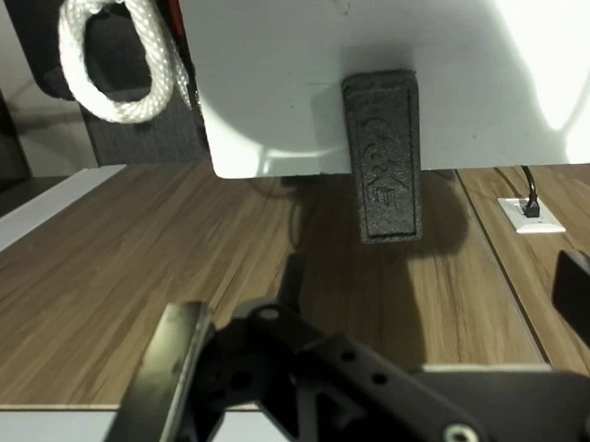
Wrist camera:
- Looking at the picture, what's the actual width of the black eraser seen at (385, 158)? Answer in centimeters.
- 4.7 cm
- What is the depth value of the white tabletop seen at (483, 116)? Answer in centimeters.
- 32.3 cm
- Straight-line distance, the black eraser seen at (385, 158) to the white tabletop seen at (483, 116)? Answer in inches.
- 3.2 in
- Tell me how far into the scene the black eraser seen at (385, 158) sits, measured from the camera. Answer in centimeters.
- 30.7 cm
